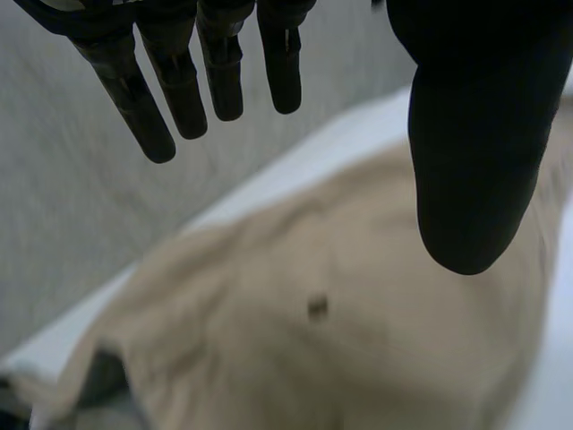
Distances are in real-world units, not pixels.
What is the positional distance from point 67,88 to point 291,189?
41.6 centimetres

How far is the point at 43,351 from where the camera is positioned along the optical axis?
0.49m

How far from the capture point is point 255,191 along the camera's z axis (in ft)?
2.23

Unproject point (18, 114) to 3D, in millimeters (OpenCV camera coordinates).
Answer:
(-426, -164, 551)

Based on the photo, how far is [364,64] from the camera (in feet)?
3.36

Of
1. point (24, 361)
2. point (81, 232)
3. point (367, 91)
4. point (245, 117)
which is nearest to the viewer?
point (24, 361)

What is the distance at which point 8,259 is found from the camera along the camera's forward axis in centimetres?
55.0

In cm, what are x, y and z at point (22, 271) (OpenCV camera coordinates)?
(-42.6, 8.7, 56.1)

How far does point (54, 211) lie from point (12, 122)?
0.15m

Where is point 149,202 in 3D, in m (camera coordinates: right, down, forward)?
(-0.265, -0.029, 0.676)

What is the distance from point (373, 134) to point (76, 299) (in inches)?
23.45

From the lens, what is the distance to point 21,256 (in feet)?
1.83

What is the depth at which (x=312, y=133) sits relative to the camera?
91.3 centimetres

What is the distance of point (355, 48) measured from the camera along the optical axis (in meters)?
1.00

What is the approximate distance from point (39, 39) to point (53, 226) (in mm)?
303

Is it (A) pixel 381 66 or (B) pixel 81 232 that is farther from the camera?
(A) pixel 381 66

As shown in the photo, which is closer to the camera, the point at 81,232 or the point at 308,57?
the point at 81,232

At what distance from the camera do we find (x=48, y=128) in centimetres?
57.6

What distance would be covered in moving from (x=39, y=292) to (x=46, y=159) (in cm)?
22.1

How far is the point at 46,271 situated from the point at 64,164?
18.3 centimetres

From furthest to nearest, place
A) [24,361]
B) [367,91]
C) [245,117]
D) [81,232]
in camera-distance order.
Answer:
[367,91], [245,117], [81,232], [24,361]

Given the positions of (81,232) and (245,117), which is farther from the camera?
(245,117)

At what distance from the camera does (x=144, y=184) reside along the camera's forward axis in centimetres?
67.0
